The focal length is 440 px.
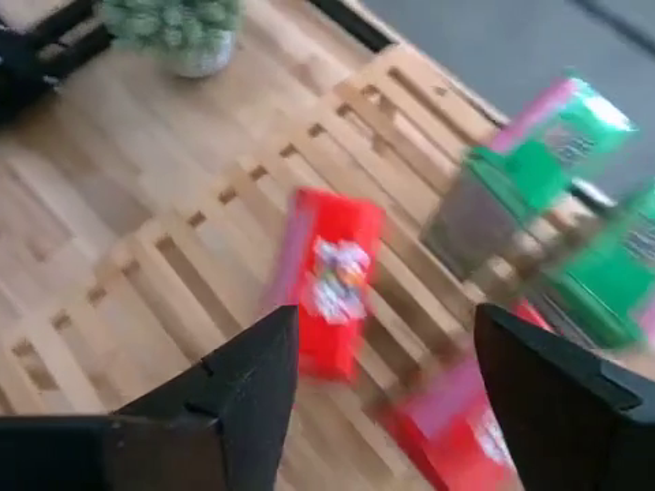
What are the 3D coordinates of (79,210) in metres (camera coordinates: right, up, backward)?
(-0.274, 0.039, -0.506)

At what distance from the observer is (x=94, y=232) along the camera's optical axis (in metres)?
0.496

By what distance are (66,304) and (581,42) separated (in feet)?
6.158

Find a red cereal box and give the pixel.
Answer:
[333, 284]

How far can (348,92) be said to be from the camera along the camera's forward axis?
34.4cm

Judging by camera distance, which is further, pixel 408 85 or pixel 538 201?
pixel 408 85

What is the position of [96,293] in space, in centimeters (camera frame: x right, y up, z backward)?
(-15.3, -3.2, -30.1)

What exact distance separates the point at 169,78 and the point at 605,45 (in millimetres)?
1676

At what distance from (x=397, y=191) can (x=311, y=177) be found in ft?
0.206

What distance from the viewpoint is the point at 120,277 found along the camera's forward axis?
0.996 ft

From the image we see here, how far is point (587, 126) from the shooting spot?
0.610 ft

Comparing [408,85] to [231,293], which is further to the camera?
[408,85]

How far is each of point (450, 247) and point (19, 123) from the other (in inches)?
21.44

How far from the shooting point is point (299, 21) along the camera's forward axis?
23.04 inches

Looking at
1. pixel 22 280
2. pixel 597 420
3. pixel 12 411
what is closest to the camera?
pixel 597 420

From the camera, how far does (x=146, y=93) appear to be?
0.555 metres

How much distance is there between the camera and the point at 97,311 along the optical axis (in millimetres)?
297

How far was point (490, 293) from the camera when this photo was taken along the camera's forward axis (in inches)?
10.84
